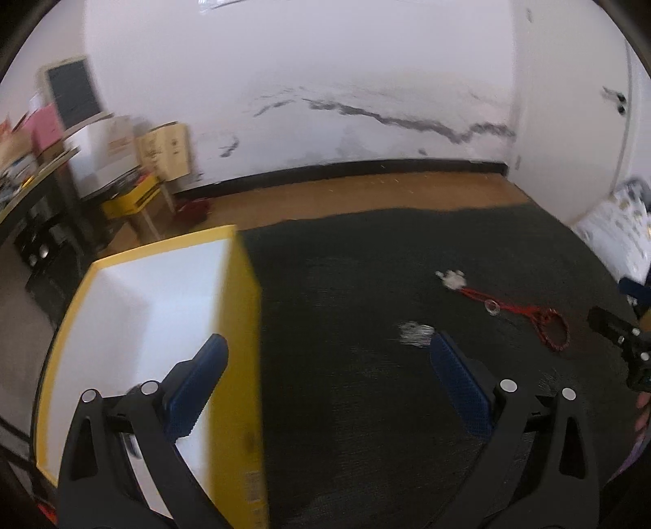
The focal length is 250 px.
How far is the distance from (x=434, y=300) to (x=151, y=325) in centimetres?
38.9

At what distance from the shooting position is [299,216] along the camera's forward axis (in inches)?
49.52

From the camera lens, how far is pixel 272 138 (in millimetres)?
1331

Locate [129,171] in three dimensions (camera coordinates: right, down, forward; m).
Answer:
(-1.091, -0.507, 0.991)

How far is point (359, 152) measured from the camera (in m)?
1.441

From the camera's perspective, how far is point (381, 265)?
34.1 centimetres

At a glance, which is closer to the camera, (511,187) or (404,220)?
(404,220)

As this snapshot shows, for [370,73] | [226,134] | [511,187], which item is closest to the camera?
[370,73]

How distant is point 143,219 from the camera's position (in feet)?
3.332

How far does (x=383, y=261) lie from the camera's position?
348mm

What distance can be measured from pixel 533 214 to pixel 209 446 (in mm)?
655

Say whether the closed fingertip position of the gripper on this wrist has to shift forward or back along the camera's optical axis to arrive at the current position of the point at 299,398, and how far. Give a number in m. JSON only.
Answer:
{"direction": "forward", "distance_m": 0.090}

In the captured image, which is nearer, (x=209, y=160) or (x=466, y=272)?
(x=466, y=272)

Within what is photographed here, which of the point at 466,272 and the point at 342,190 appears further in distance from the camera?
the point at 342,190

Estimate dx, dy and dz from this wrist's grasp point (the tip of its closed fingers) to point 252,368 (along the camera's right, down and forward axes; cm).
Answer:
(-7.2, 6.8, 9.4)

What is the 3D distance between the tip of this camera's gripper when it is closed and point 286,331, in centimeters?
16.2

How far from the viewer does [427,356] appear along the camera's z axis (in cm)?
23.9

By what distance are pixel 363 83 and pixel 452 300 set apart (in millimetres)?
1369

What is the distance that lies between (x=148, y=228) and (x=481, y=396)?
1426 mm

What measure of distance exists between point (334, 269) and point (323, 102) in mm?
1267

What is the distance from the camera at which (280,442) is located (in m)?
0.188

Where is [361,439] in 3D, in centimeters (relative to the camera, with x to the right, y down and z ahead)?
(3.2, 16.1, 18.6)

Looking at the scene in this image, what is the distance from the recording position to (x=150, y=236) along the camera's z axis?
1091 millimetres

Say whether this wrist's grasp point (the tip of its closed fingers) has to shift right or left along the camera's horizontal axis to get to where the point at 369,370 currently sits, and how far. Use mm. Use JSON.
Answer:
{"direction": "right", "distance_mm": 44}

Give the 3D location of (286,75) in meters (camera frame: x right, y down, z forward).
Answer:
(-0.218, -1.036, 1.077)

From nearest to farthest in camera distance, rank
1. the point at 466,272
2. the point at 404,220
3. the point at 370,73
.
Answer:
the point at 466,272 < the point at 404,220 < the point at 370,73

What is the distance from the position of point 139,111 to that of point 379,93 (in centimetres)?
149.5
